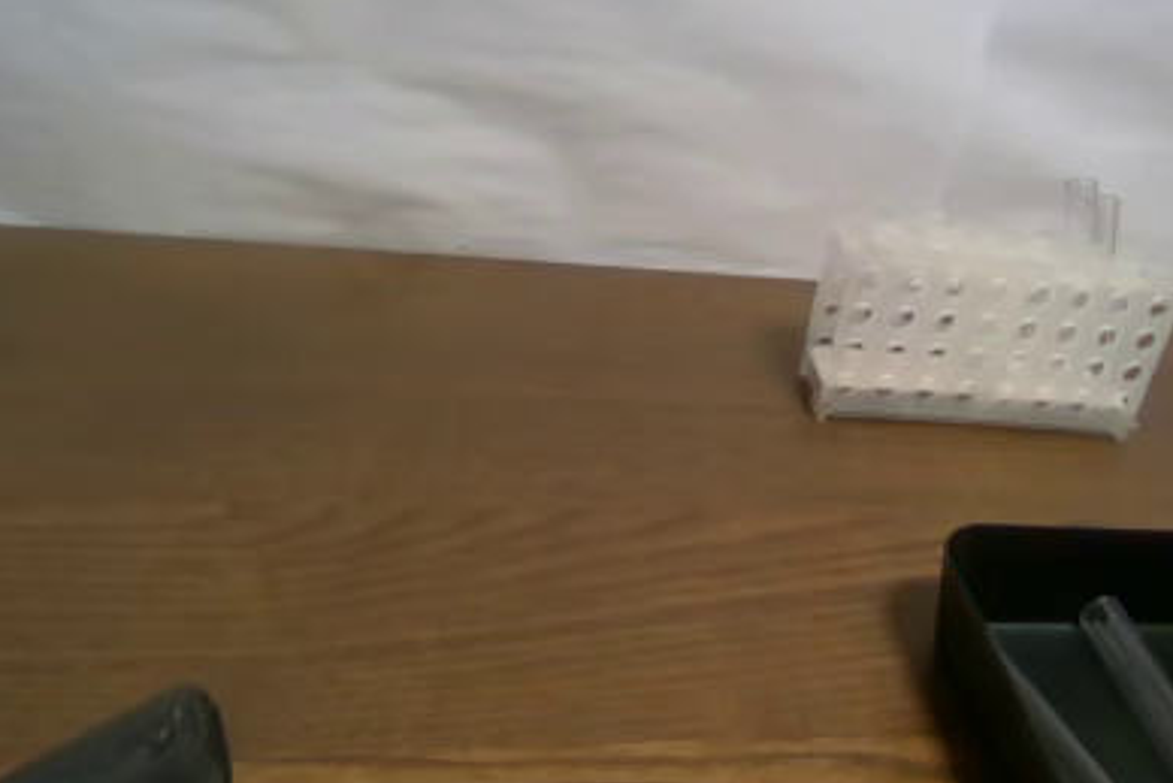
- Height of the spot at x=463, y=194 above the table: 42 millimeters.
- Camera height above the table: 259 millimeters.
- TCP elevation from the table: 180 millimeters.
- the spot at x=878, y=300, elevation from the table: 71 millimeters.
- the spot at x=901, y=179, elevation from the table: 77 millimeters.
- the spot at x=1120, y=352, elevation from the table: 54 millimeters.
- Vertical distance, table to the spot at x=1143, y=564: 35 millimeters.
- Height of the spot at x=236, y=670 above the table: 0 millimeters.
